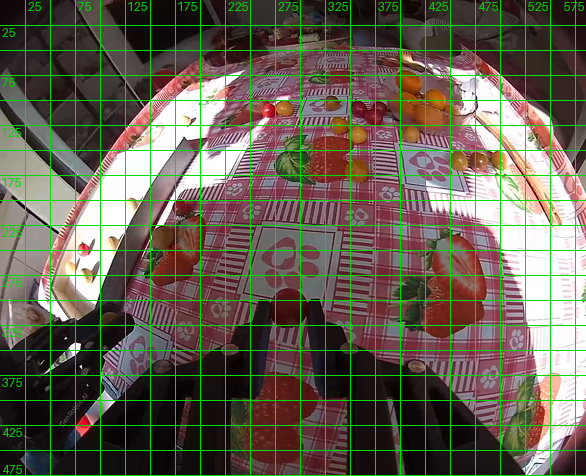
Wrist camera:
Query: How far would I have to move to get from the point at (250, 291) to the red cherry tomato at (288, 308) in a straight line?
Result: 7.1 cm
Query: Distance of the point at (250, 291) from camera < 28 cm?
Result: Yes
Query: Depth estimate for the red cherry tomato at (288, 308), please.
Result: 11.2 cm
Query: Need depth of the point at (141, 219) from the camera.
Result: 22.4 cm
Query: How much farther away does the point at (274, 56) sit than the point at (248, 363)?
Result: 38.7 cm
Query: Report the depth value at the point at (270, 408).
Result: 13.1 cm
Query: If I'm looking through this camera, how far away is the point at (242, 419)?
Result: 13.0 cm
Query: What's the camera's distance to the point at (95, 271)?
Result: 23.8 cm
